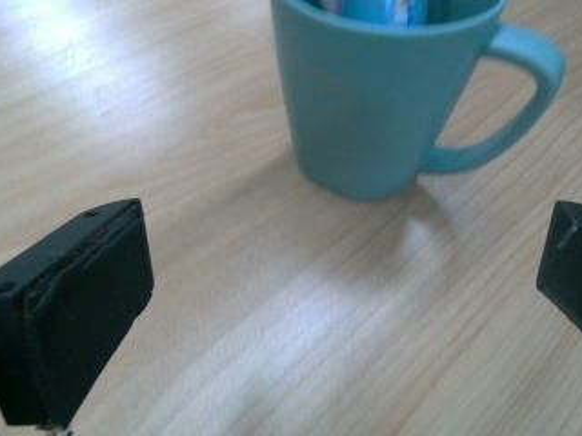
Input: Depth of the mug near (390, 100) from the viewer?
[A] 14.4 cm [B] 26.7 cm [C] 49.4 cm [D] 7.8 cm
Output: A
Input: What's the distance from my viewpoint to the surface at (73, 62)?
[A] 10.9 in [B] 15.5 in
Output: A
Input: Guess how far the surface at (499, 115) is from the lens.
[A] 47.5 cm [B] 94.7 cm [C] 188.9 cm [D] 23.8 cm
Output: D
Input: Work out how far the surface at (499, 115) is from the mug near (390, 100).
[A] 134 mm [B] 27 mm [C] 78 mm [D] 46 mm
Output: A
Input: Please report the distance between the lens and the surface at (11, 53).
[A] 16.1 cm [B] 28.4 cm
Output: B
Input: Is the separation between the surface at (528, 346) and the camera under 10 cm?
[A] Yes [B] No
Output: B
